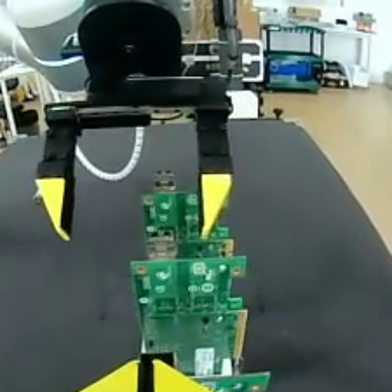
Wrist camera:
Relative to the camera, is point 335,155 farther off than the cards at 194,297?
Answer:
yep
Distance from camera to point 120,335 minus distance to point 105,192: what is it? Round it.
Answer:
-10 in
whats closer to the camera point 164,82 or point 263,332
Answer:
point 164,82
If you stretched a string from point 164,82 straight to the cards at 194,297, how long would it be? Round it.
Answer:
6 in
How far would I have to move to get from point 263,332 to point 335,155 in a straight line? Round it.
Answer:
88 in
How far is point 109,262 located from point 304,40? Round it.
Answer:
157 in
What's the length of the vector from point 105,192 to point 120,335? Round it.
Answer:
11 in
